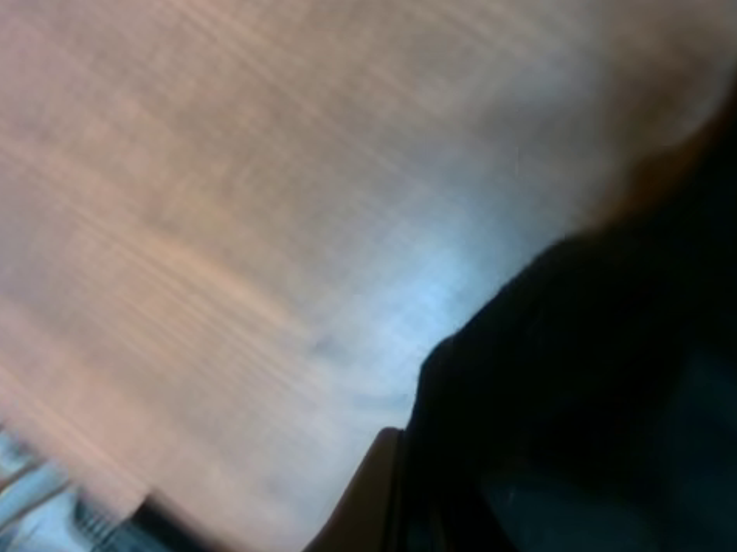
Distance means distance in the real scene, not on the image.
(1) I'd like to know the distance between pixel <546, 208> and pixel <647, 445>.
Solution: Around 8.8 cm.
(2) I'd like to know the distance between pixel <480, 106> and pixel <698, 292>.
Solution: Around 8.3 cm.
(3) I'd like to know the distance between pixel <255, 298> and pixel <134, 275>.
Solution: Around 6.9 cm.
(4) Let me know the depth of pixel <6, 220>.
Solution: Maybe 27.4 cm.
